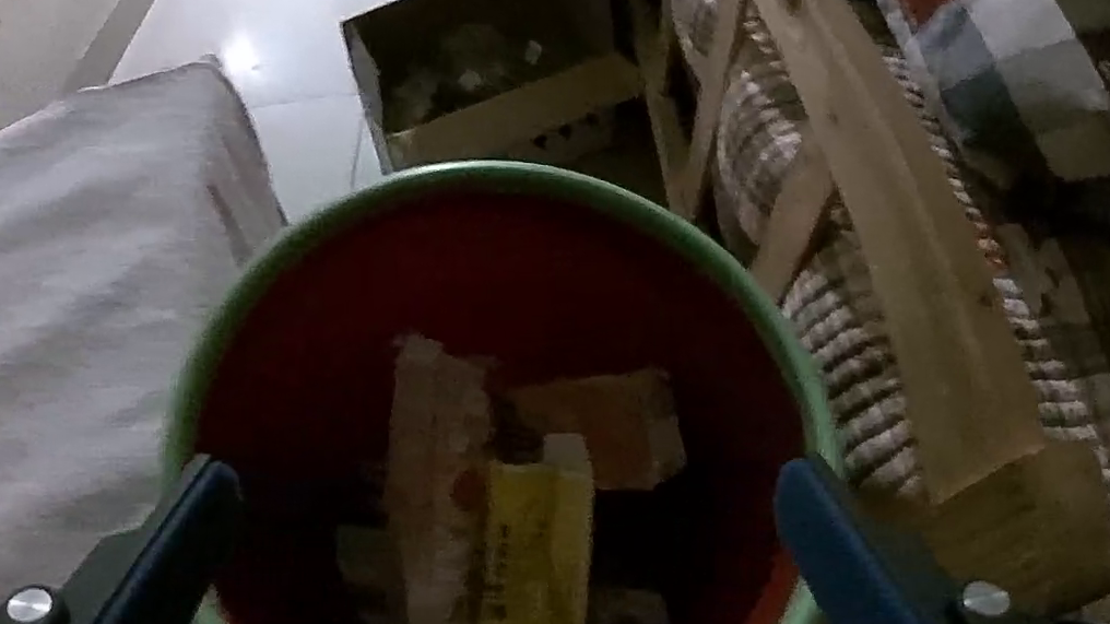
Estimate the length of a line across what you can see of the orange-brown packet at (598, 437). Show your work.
Real size ≈ 5.8 cm
Endpoints: (591, 376), (605, 491)
Size in the image = sqrt((605 - 591)^2 + (491 - 376)^2) = 116 px
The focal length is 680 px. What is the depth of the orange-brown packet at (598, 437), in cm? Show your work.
Depth = focal length * real size / size in the image = 680 * 5.8 / 116 = 34.0 cm
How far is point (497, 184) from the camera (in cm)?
27.4
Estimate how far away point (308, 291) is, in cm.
26.9
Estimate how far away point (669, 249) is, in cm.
26.7
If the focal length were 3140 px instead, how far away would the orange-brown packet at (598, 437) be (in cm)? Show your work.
Depth = focal length * real size / size in the image = 3140 * 5.8 / 116 = 157.0 cm
